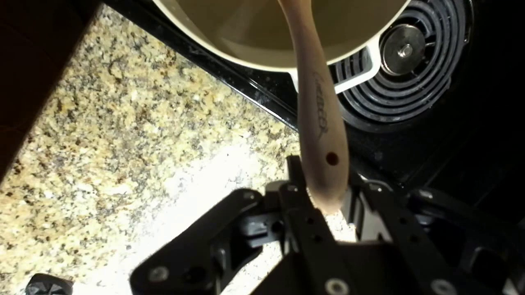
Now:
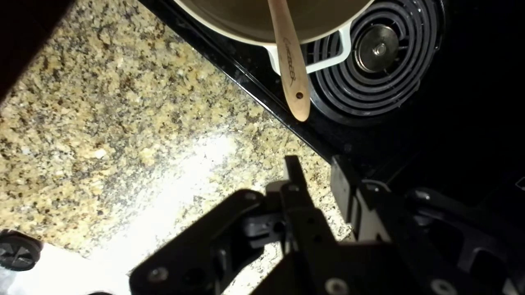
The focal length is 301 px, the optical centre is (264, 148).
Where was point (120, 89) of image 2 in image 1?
[136, 122]
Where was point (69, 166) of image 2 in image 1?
[93, 204]
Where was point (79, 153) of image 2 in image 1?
[102, 191]
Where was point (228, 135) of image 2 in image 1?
[251, 155]
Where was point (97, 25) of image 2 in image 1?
[107, 60]
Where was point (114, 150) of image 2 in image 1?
[136, 184]
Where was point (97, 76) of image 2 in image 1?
[112, 112]
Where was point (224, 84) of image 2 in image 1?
[242, 104]
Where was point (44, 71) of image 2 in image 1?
[59, 113]
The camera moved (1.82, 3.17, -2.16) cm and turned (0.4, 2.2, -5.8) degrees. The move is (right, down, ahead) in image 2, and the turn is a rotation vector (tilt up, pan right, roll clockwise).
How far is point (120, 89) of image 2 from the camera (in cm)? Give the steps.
In image 1: (136, 122)
Lens distortion: small
With the camera's turn undone = (136, 122) rotated by (-0.4, -2.2, 5.8) degrees = (125, 110)
Shift in y = 110 - 89 = 21 px
Pixels from centre = 110 - 148 = -38 px
Depth = (focal length · move down - pixels from centre · move ahead) / shift = (301 · 3.17 - (-38) · (-2.16)) / 21 = (954.17 - 82.08) / 21 = 872.09 / 21 = 41.5 cm
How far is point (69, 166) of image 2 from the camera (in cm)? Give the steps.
In image 1: (93, 204)
Lens distortion: small
With the camera's turn undone = (93, 204) rotated by (-0.4, -2.2, 5.8) degrees = (72, 189)
Shift in y = 189 - 166 = 23 px
Pixels from centre = 189 - 148 = 41 px
Depth = (focal length · move down - pixels from centre · move ahead) / shift = (301 · 3.17 - 41 · (-2.16)) / 23 = (954.17 - (-88.56)) / 23 = 1042.73 / 23 = 45.3 cm
